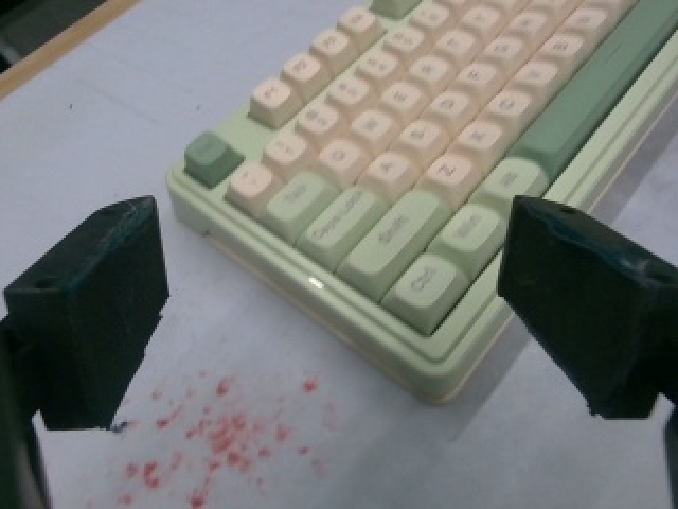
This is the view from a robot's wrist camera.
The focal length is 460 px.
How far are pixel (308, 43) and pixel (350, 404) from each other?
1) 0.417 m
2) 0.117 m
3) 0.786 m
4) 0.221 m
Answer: 4
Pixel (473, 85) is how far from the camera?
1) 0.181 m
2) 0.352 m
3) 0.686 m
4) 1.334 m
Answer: 1
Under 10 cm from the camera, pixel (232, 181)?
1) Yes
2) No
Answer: 2
